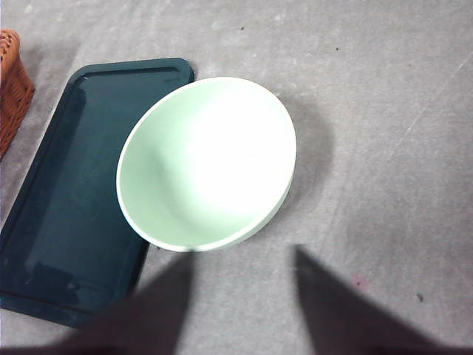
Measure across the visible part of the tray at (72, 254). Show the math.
Physical size ~ 26.7 cm
Opposite edges: (52, 320), (122, 63)
Size in pixels = sqrt((122 - 52)**2 + (320 - 63)**2) = 266 px
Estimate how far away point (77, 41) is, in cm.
43.8
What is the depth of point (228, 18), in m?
0.37
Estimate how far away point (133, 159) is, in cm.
26.8
